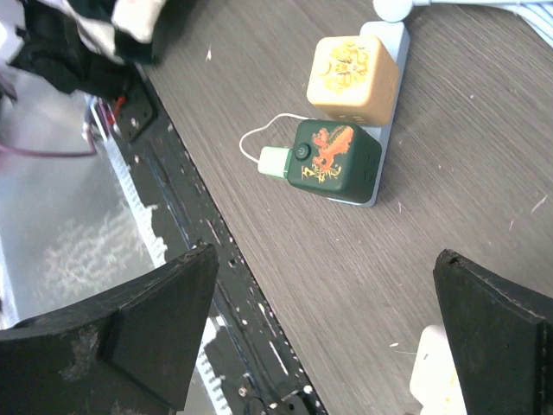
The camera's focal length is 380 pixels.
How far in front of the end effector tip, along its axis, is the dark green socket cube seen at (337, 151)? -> The dark green socket cube seen at (337, 151) is 13.7 centimeters ahead.
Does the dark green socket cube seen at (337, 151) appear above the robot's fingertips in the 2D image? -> Yes.
